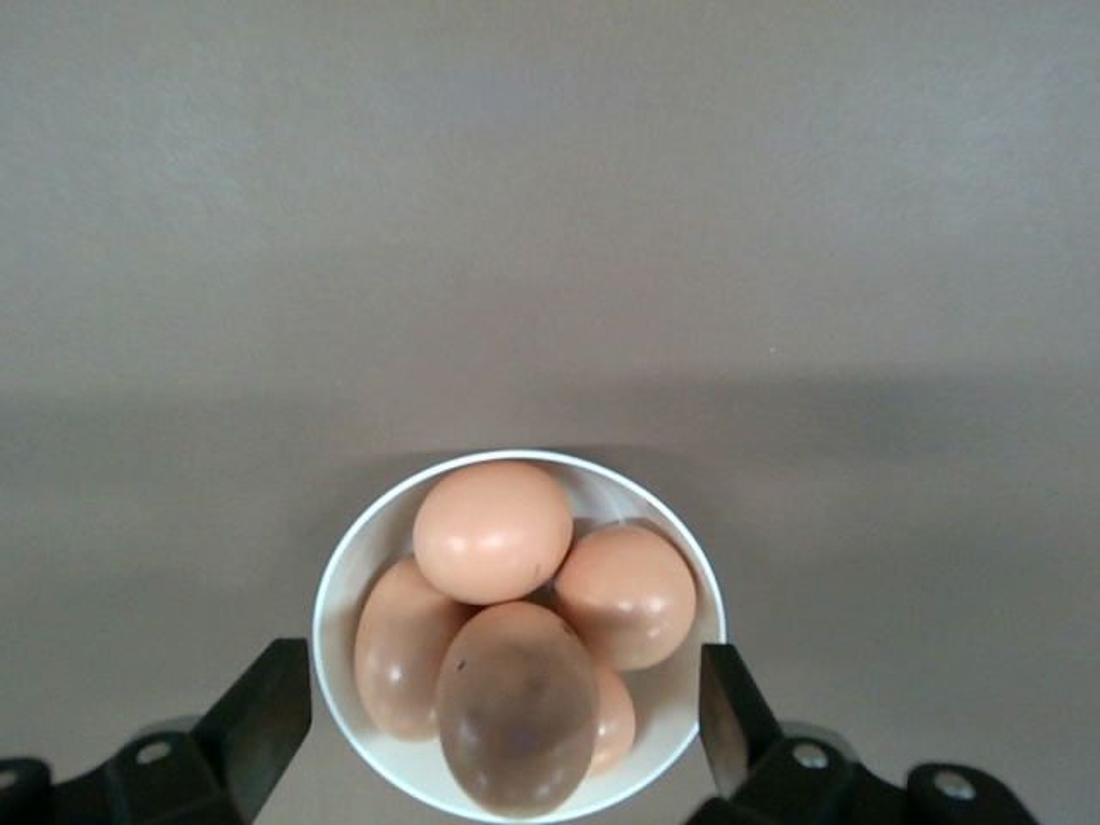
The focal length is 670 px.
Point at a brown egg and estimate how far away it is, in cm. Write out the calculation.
Position in the image: (518, 679)
Endpoints: (439, 709), (597, 709)
Apparent span = 597 - 439 = 158 px
Actual span: about 4.0 cm
Distance = focal length * actual span / apparent span = 670 * 4.0 / 158 = 17.0 cm
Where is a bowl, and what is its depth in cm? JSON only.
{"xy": [605, 497], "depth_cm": 20.7}
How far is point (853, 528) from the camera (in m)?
0.235
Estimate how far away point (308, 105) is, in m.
0.204
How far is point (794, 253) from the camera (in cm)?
21.5
